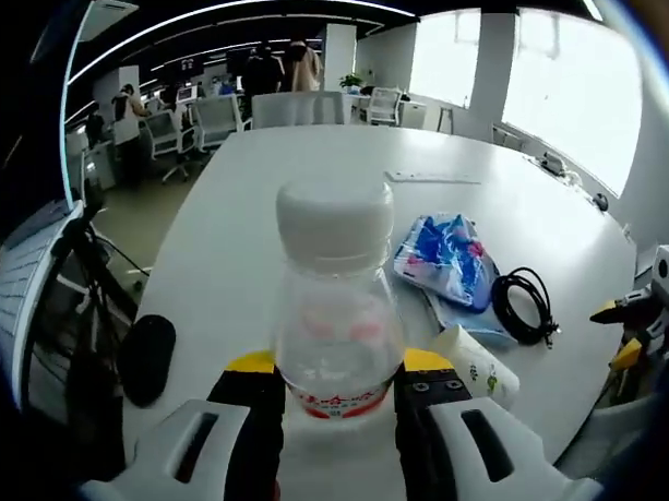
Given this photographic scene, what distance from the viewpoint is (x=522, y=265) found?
0.287 metres

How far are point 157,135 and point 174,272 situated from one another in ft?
8.866

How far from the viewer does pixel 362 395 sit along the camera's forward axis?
7.5 centimetres

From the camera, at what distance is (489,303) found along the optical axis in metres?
0.225

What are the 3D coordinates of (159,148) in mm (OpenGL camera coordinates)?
(-2003, 1154, -1882)

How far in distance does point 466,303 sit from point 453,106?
3.725 metres

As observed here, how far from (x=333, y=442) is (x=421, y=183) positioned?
49.2cm

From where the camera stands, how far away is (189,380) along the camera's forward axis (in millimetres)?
158

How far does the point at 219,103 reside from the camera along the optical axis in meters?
1.833

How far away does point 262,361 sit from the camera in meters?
0.093

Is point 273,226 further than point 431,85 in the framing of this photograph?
No

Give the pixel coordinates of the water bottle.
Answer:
(334, 318)

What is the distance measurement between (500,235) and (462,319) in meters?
0.241

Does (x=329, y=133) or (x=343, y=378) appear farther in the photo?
(x=329, y=133)

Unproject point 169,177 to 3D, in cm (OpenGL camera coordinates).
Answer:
(-210.2, 92.6, -228.0)

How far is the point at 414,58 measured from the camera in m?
3.057

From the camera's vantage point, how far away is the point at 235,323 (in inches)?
8.28

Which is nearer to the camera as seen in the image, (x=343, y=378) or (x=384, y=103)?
(x=343, y=378)
